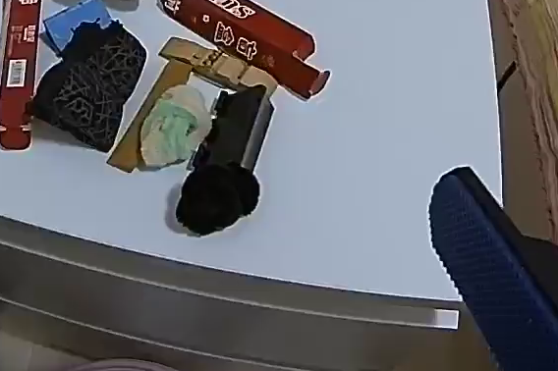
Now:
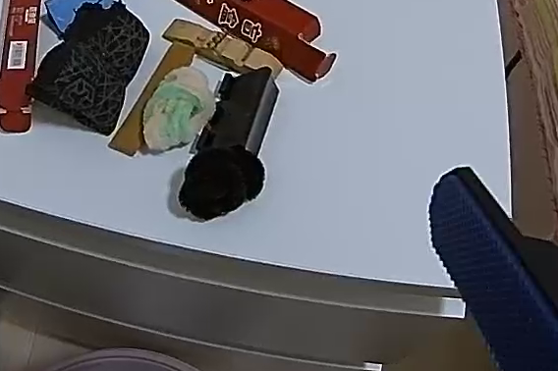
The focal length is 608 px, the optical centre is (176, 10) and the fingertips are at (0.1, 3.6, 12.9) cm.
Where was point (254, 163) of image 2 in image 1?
[250, 180]
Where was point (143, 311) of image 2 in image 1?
[142, 323]
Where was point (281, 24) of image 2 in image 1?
[276, 42]
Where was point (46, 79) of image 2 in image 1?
[45, 98]
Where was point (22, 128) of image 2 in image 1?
[21, 145]
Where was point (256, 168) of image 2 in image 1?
[252, 184]
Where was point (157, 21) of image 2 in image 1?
[154, 39]
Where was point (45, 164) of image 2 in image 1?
[45, 180]
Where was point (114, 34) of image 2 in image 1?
[112, 53]
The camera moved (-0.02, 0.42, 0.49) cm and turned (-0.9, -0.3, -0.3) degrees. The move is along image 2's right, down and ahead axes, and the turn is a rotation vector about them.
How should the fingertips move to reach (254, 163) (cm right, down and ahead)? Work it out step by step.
Same point in image 1: (250, 180)
Lens distortion: small
With the camera's turn undone = (250, 180) rotated by (0.9, 0.3, 0.3) degrees = (252, 170)
Shift in y = 170 - 163 = 7 px, too small to triangulate
Estimated depth ≈ 22.8 cm
Right of the camera ≈ 3.0 cm
Down from the camera ≈ 5.9 cm
From the fingertips = (right, down, depth) - fingertips = (3.0, 5.9, 22.8) - (0.1, 3.6, 12.9) = (2.9, 2.3, 9.9) cm
If I closed now, would that point be between the fingertips? no
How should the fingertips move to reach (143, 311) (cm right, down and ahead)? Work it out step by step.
Same point in image 1: (142, 323)
Lens distortion: too large to triangulate
Estimated depth ≈ 34.4 cm
Right of the camera ≈ -2.0 cm
Down from the camera ≈ 18.7 cm
From the fingertips = (right, down, depth) - fingertips = (-2.0, 18.7, 34.4) - (0.1, 3.6, 12.9) = (-2.1, 15.1, 21.5) cm
If I closed now, would that point be between the fingertips? no
